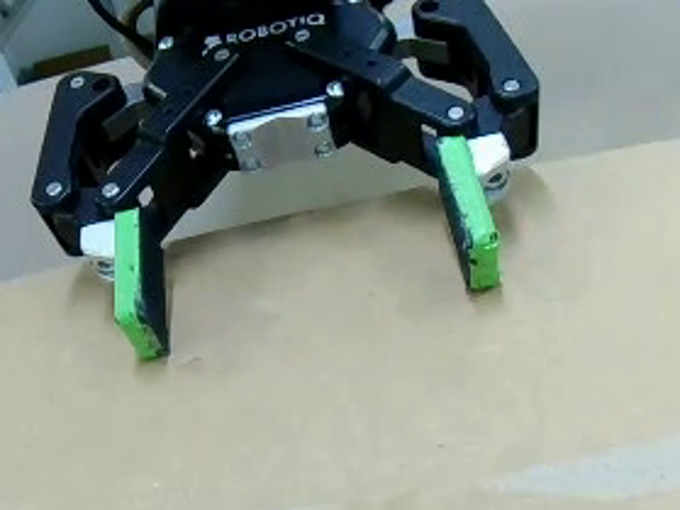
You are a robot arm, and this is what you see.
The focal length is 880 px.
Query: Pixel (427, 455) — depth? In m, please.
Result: 0.195
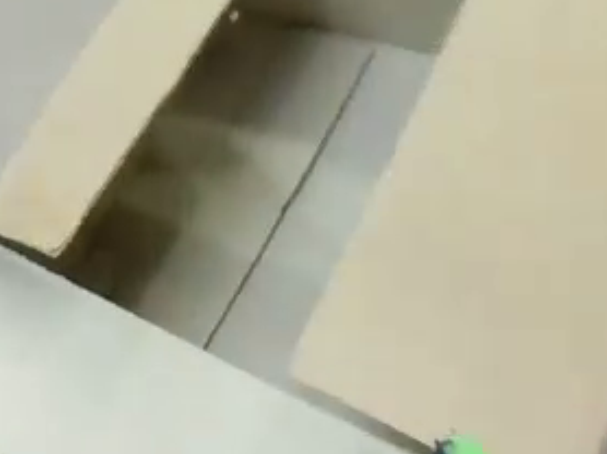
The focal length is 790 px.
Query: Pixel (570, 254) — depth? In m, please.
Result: 0.308
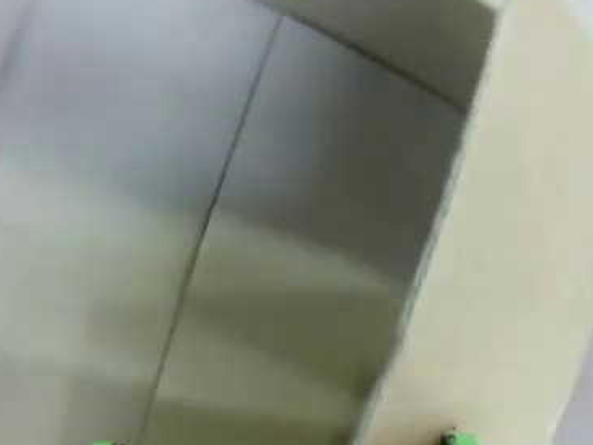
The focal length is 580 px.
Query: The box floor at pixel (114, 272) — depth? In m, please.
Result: 0.230
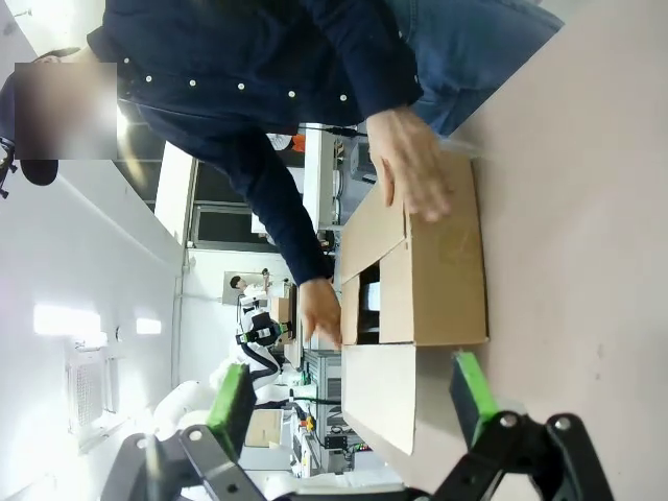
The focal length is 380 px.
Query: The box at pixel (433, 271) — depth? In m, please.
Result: 0.441
